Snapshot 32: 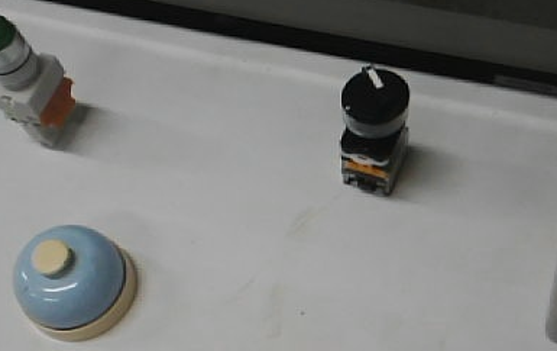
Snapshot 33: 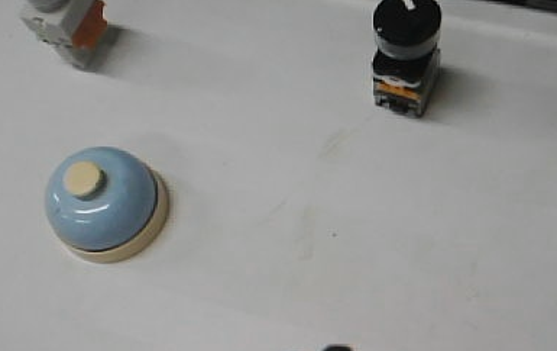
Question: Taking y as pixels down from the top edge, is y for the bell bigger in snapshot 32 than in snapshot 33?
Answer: yes

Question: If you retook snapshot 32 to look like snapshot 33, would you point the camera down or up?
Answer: down

